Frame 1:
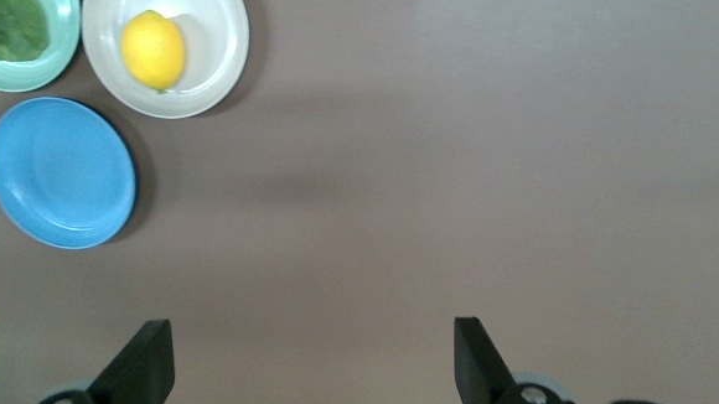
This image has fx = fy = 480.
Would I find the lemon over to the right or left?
Left
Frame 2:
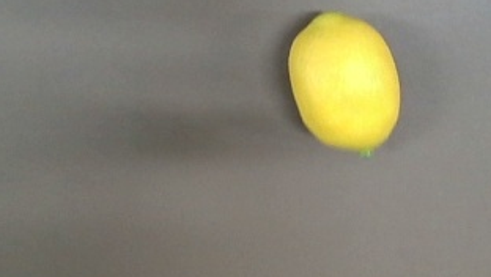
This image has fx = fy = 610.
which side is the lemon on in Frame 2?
Right
